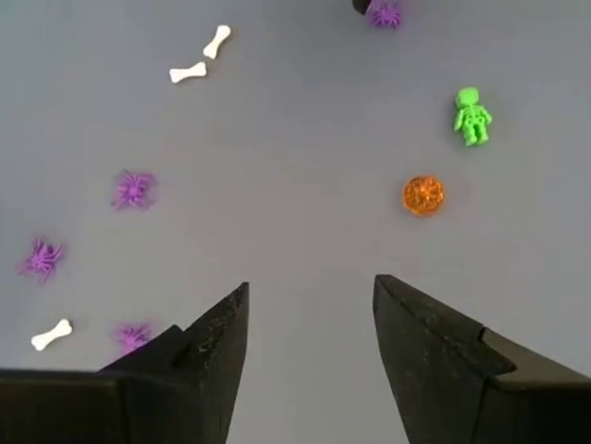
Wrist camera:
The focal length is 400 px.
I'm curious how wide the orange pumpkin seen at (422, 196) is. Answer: 0.023 meters
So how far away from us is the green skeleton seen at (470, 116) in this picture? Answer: 0.237 meters
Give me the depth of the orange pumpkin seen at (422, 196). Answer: 0.231 meters
